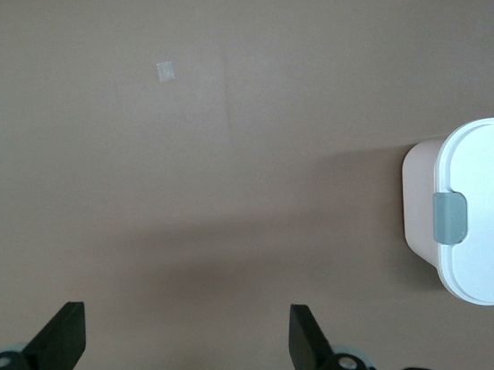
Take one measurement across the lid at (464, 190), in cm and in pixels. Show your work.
True size ~ 22.4 cm
Edge pixels: (464, 125), (464, 298)
Size in pixels = 298 - 125 = 173 px
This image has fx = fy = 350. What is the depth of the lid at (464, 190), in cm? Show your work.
Depth = focal length * true size / size in pixels = 350 * 22.4 / 173 = 45.3 cm
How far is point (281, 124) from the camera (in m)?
0.56
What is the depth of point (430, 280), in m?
0.59
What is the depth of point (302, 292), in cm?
60.1
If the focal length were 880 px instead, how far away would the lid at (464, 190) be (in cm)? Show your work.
Depth = focal length * true size / size in pixels = 880 * 22.4 / 173 = 113.9 cm
